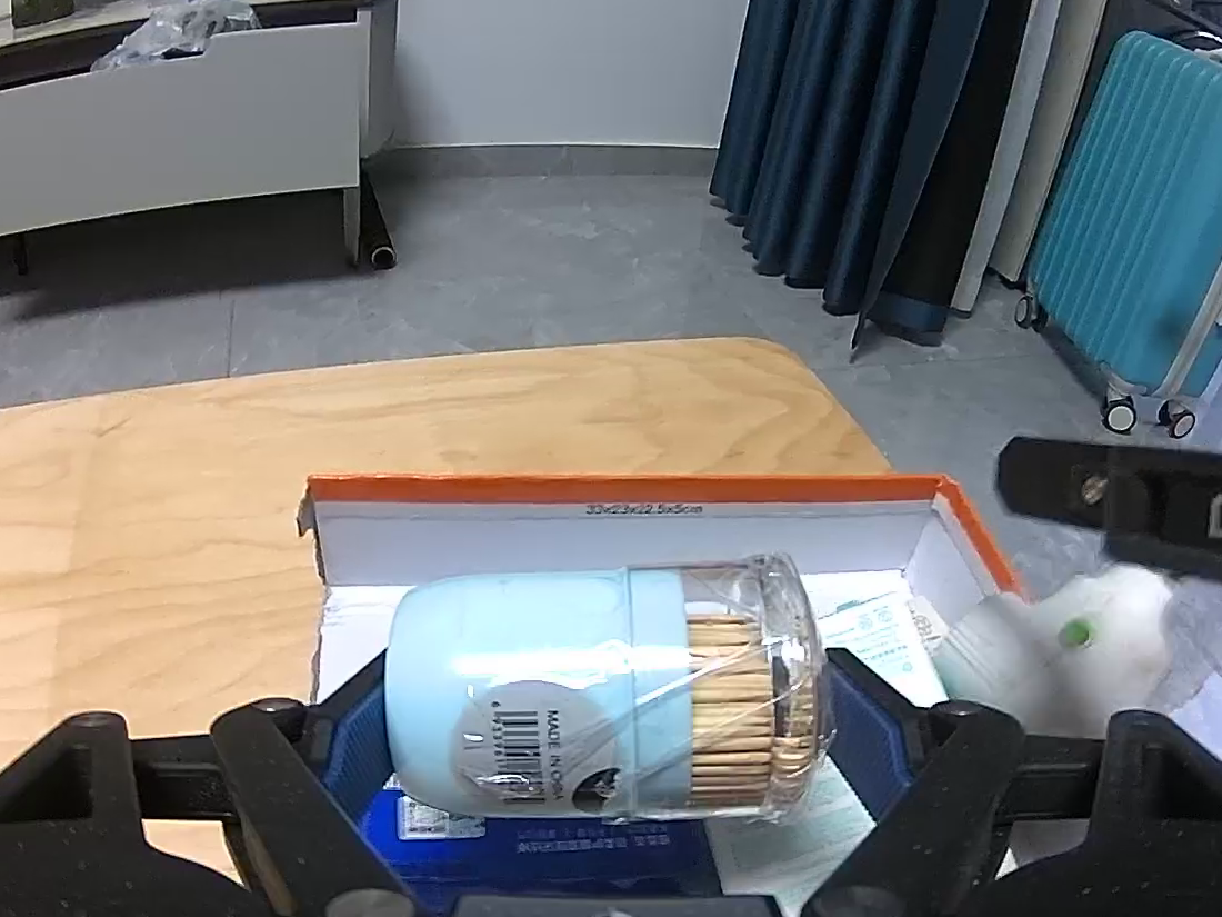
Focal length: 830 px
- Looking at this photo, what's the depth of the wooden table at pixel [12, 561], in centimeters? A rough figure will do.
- That's 24 cm.
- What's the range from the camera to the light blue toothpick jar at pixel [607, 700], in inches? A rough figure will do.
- The light blue toothpick jar at pixel [607, 700] sits about 5 in away.
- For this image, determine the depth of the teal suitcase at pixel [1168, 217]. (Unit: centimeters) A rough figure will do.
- That's 101 cm.
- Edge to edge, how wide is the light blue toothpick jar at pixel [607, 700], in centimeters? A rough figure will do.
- About 4 cm, judging by the image.
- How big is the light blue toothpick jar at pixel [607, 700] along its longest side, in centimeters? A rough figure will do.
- 7 cm.
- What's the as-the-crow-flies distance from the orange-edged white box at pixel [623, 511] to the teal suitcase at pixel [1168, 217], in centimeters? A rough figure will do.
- Estimated: 121 cm.
